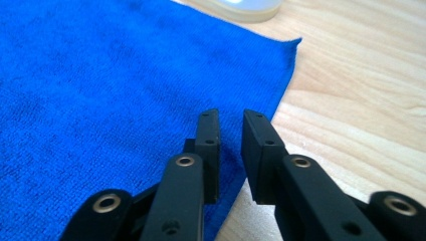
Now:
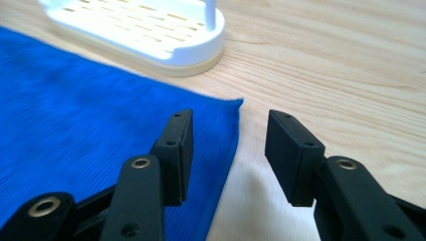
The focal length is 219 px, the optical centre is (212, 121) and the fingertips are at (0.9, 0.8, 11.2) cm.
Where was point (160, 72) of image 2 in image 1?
[225, 15]
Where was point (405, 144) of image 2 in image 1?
out of view
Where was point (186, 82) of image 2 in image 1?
[247, 26]
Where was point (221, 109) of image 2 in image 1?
[279, 47]
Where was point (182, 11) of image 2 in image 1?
out of view
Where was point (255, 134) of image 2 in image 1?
[306, 71]
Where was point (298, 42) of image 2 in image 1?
[345, 10]
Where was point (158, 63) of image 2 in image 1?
[226, 6]
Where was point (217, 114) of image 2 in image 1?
[275, 51]
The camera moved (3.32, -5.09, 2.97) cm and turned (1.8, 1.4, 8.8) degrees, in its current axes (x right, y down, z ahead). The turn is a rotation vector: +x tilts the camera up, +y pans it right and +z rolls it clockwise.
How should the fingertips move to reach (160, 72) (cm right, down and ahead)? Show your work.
Match in image 1: (225, 15)
Lens distortion: small
Corrected for the turn = (225, 15) rotated by (-1.8, -1.4, -8.8) degrees = (204, 23)
Parallax in y = 23 - 72 = -49 px
Pixels from centre = 23 - 121 = -98 px
Depth = (focal length × move down - pixels from centre × move ahead) / parallax = (219 × (-5.09) - (-98) × 2.97) / (-49) = (-1114.71 - (-291.06)) / (-49) = -823.65 / (-49) = 16.8 cm
Right of the camera = (x - centre x) × depth / focal length = (160 - 212) × 16.8 / 219 = -4.0 cm
Down from the camera = (y - centre y) × depth / focal length = (72 - 121) × 16.8 / 219 = -3.8 cm
From the fingertips = (right, down, depth) - fingertips = (-4.0, -3.8, 16.8) - (0.9, 0.8, 11.2) = (-4.9, -4.6, 5.6) cm
Between the fingers? no
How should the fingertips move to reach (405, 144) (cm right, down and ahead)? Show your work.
Match in image 1: out of view, so can't triangulate
Estimated depth ≈ 13.3 cm
Right of the camera ≈ 11.9 cm
Down from the camera ≈ 1.4 cm
From the fingertips = (right, down, depth) - fingertips = (11.9, 1.4, 13.3) - (0.9, 0.8, 11.2) = (11.0, 0.6, 2.1) cm
Between the fingers? no
